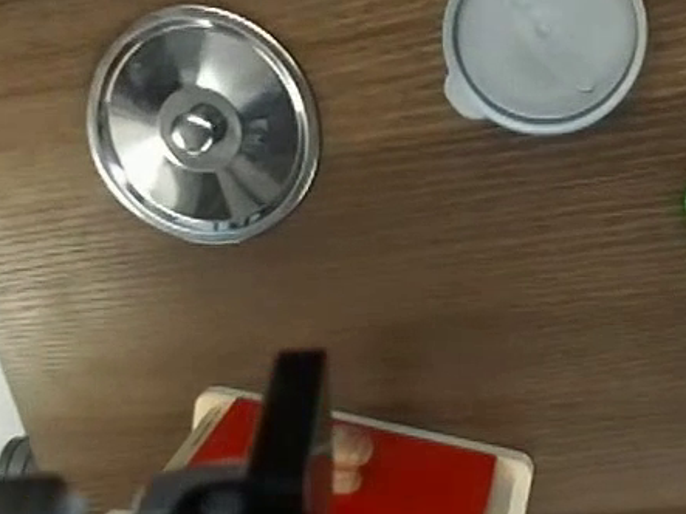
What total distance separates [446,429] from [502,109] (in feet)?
0.55

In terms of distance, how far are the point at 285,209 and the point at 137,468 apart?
0.16 m

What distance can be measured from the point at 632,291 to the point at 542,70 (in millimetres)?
114

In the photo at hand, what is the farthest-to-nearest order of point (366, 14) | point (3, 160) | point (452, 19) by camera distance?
point (3, 160) → point (366, 14) → point (452, 19)

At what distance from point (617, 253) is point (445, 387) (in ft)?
0.32

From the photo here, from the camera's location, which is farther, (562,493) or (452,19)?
(562,493)

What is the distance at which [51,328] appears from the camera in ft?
1.77

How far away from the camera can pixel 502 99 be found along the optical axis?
1.285 feet

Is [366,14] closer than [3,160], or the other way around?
[366,14]

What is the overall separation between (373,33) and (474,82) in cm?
7.3

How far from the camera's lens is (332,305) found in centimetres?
49.6

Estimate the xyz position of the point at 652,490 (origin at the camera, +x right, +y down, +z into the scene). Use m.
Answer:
(0.134, 0.101, 0.478)

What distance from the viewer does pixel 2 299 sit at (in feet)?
1.78

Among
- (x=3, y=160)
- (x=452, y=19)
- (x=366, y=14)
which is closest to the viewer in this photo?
(x=452, y=19)

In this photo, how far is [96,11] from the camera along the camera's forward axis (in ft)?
1.58

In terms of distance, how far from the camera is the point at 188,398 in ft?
1.75

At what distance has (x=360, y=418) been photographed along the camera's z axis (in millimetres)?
509

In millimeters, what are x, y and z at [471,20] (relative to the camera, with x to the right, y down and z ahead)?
(44, -81, 386)

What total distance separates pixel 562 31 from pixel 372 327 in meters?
0.17

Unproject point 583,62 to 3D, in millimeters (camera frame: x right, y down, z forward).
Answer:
(82, -66, 380)

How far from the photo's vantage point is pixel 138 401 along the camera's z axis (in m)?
0.54

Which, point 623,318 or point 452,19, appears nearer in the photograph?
point 452,19

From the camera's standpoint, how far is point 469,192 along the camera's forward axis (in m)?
0.46
